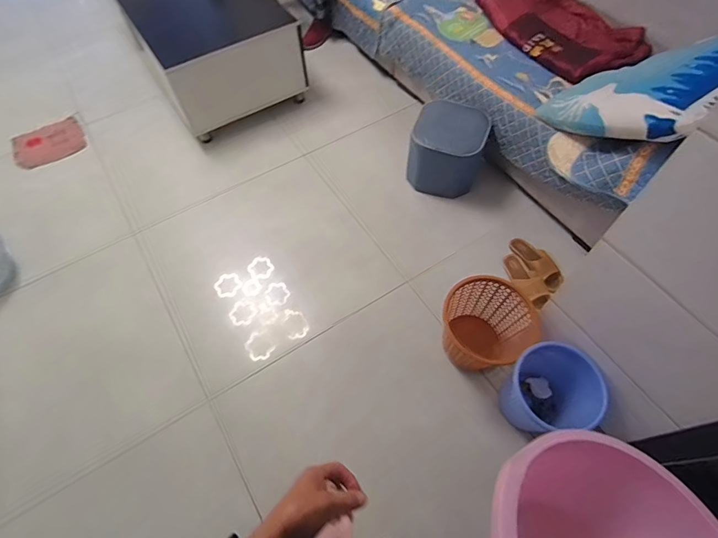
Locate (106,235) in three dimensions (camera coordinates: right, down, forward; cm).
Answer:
(-118.6, -15.6, 191.2)

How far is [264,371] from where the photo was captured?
1.44m

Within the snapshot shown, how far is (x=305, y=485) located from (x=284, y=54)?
6.257ft

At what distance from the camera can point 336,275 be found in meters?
1.63

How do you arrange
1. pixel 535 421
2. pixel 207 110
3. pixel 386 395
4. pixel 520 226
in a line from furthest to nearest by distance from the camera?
pixel 207 110 > pixel 520 226 > pixel 386 395 > pixel 535 421

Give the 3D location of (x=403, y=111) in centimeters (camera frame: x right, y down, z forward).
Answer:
(21.0, -74.8, 193.0)

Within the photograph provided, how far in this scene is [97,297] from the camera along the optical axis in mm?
1390

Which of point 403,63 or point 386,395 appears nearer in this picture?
point 386,395

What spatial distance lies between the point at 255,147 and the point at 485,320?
1.43 metres

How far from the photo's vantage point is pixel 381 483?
135.8 cm

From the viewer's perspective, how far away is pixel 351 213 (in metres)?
1.72

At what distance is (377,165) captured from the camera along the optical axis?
6.005 feet

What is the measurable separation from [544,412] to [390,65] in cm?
175.3

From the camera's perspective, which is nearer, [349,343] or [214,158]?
[349,343]

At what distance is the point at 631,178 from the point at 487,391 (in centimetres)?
81.5

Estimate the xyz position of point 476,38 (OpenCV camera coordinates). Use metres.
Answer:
(0.505, -0.995, 1.758)

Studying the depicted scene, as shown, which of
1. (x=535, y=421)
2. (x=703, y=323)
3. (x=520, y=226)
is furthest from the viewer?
(x=520, y=226)

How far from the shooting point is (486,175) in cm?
173.7

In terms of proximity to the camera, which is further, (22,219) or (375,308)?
(22,219)

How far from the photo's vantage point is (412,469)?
4.518 feet

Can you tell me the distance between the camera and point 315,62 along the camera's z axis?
2191 mm

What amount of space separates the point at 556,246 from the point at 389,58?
1.24 meters

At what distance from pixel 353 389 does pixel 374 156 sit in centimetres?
99.9
